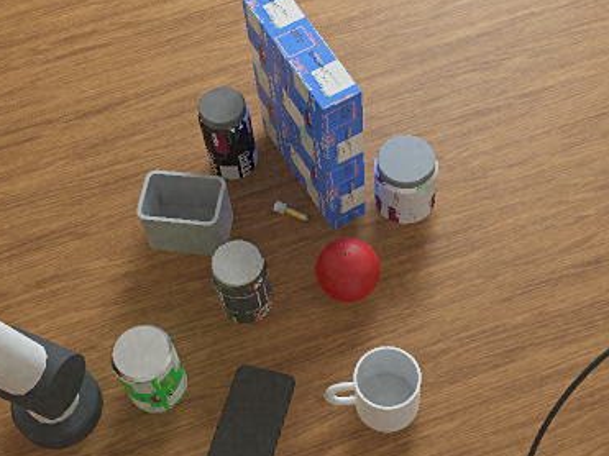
Operator: Report the depth value at the spot at (256, 299). Measure in cm. Say it as you would aloud.
Robot: one hundred twenty-nine centimetres
Operator: Nearer to camera: the can near (148, 368), or the bin near (184, 204)?
Robot: the can
Operator: distance camera the jar near (227, 132)
Measure in cm. Say it as you would aloud.
Robot: one hundred thirty-five centimetres
Operator: Work out how far the spot at (230, 171) is from the camera's viewpoint. Measure in cm. Say it as you would aloud.
Robot: one hundred forty-three centimetres
Operator: At what distance from the camera does the spot at (171, 186) appear? Measure in cm. Say it as you would aloud.
Robot: one hundred thirty-nine centimetres
Operator: distance from the bin near (184, 204) to the spot at (363, 294)? Measure in cm. Say it as you would aloud.
Robot: twenty-nine centimetres
